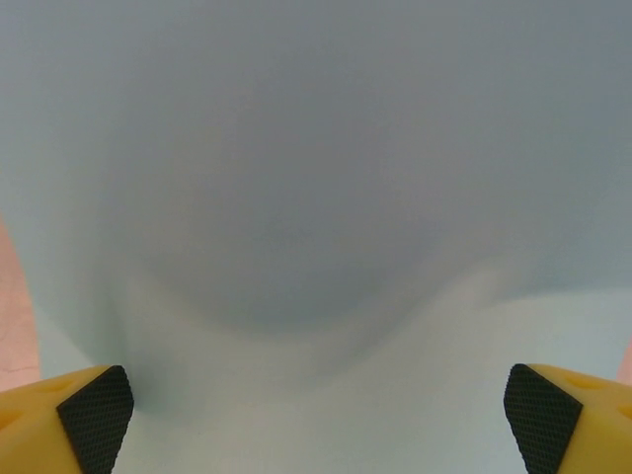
> How far into the scene is the surface at (522, 327), counting from the camera? No need to be exact. Reply in plain English.
The depth of the surface at (522, 327) is 117 millimeters.
> Find the depth of the surface at (488, 226). No need to be exact. Reply in plain English.
The surface at (488, 226) appears at a camera distance of 104 millimeters.
> If I'm looking through this camera, how far away is the surface at (401, 369)? No need to be exact. Reply in plain English.
From where the picture was taken, the surface at (401, 369) is about 123 millimeters away.
> What distance separates the surface at (612, 205) from the camera? No need to be exact. Reply in plain English.
As far as I can tell, the surface at (612, 205) is 102 millimeters from the camera.
> What's the z-distance of the surface at (531, 228) from the camera? No need to be exact. Reply in plain English.
The image puts the surface at (531, 228) at a depth of 104 millimeters.
> I'm wondering how far the surface at (488, 226) is from the surface at (522, 327). No need to be exact. Reply in plain English.
A straight line from the surface at (522, 327) to the surface at (488, 226) would be 37 millimeters long.
> Looking at this photo, what's the depth of the surface at (437, 149)? No need to be exact. Reply in plain English.
In this image, the depth of the surface at (437, 149) is roughly 96 millimeters.
> please estimate depth for the surface at (559, 146)
No need to be exact. Reply in plain English.
The range from the camera to the surface at (559, 146) is 96 millimeters.
